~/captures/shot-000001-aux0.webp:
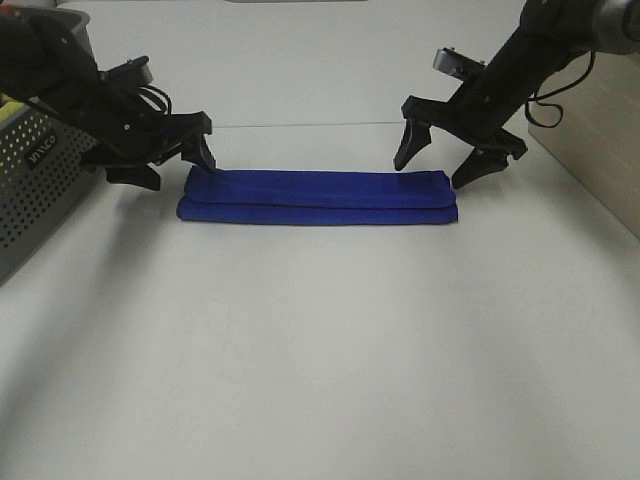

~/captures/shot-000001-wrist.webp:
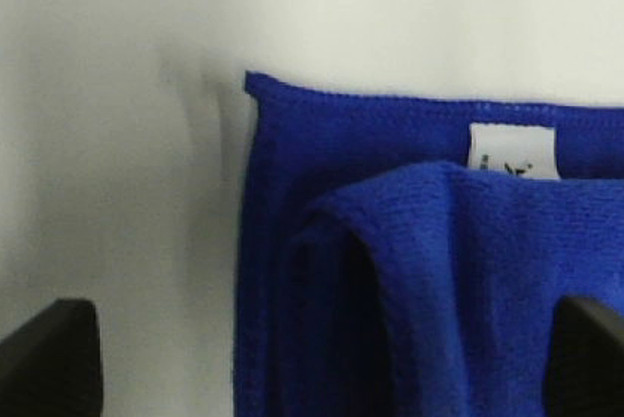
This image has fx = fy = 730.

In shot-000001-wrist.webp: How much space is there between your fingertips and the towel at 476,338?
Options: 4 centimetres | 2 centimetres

4 centimetres

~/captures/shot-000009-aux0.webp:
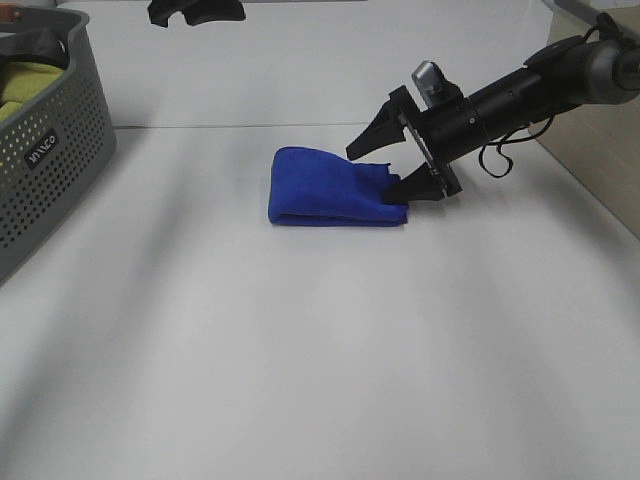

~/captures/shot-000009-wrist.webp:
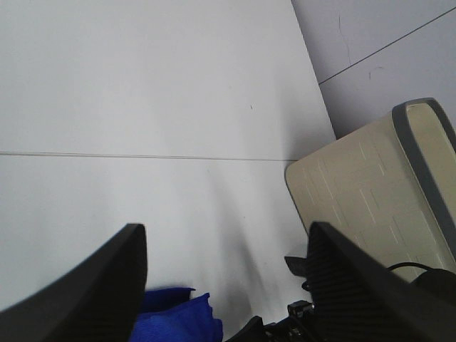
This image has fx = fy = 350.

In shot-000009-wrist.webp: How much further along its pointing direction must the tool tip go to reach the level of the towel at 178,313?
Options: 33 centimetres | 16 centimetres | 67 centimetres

16 centimetres

